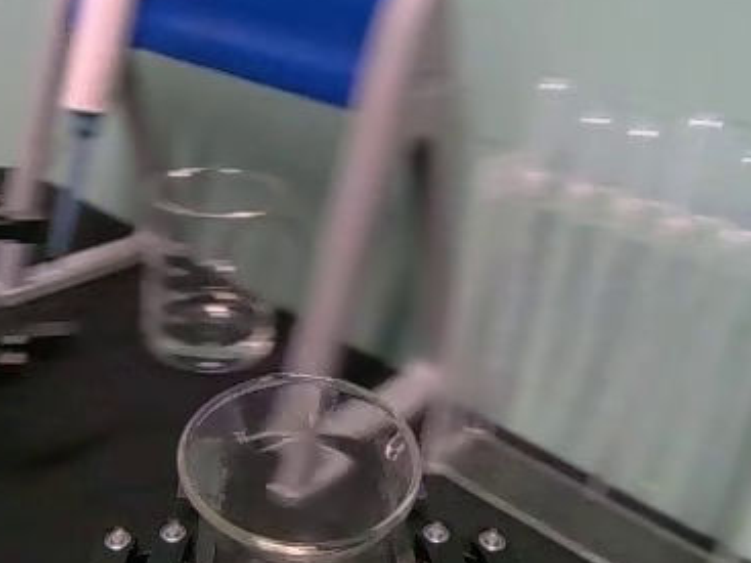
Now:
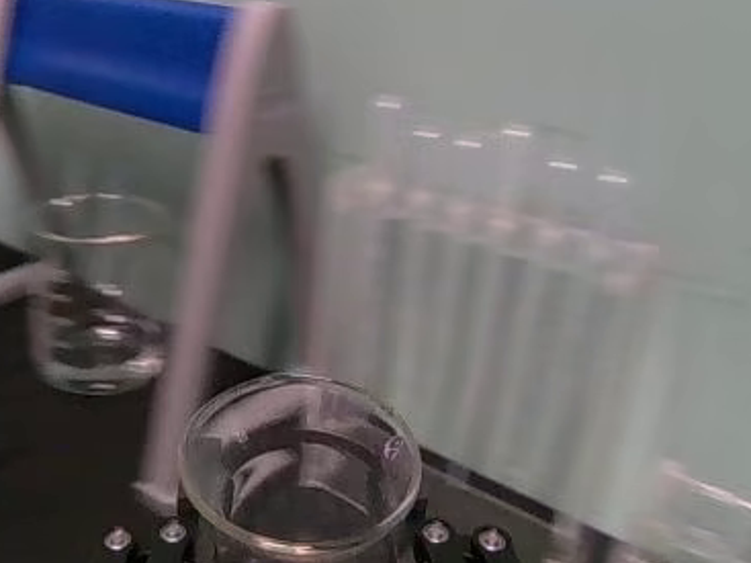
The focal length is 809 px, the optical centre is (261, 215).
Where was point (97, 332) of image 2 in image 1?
[206, 309]
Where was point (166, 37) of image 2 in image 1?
[312, 6]
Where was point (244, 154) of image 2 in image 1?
[393, 133]
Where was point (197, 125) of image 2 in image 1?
[343, 100]
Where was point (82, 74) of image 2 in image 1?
[217, 42]
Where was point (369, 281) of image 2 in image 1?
[513, 275]
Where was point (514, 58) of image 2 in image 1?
[697, 41]
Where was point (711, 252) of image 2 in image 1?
out of view
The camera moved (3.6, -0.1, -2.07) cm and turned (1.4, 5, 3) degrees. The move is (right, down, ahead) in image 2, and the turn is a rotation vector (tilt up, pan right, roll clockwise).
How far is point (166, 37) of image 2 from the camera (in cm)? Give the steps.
Match in image 1: (312, 6)
Lens distortion: small
Corrected for the turn = (312, 6) rotated by (-1.4, -5, -3) degrees = (231, 27)
Parallax in x = 231 − 166 = 65 px
Pixels from centre = 231 − 261 = -30 px
Depth = (focal length × move right − pixels from centre × move ahead) ÷ parallax = (809 × 3.6 − (-30) × (-2.07)) ÷ 65 = (2912.4 − 62.1) ÷ 65 = 2850.3 ÷ 65 = 43.9 cm
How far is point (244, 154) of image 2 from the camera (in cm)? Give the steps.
Match in image 1: (393, 133)
Lens distortion: small
Corrected for the turn = (393, 133) rotated by (-1.4, -5, -3) degrees = (317, 149)
Parallax in x = 317 − 244 = 73 px
Pixels from centre = 317 − 261 = 56 px
Depth = (focal length × move right − pixels from centre × move ahead) ÷ parallax = (809 × 3.6 − 56 × (-2.07)) ÷ 73 = (2912.4 − (-115.92)) ÷ 73 = 3028.32 ÷ 73 = 41.5 cm
